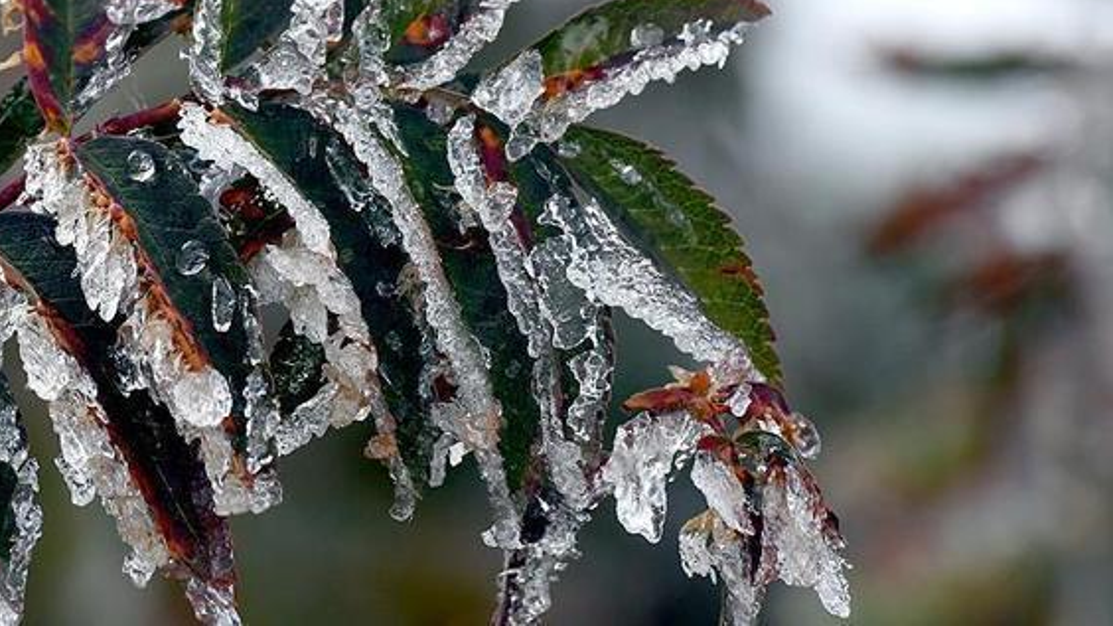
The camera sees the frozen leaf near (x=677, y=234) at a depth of 0.238 m.
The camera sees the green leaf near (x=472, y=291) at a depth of 0.233 m.
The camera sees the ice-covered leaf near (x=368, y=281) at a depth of 0.235 m.
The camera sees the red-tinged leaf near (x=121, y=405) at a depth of 0.231 m.
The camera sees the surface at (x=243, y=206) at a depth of 0.242 m.
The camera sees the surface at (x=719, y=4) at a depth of 0.238 m.
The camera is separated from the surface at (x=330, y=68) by 0.241 m.
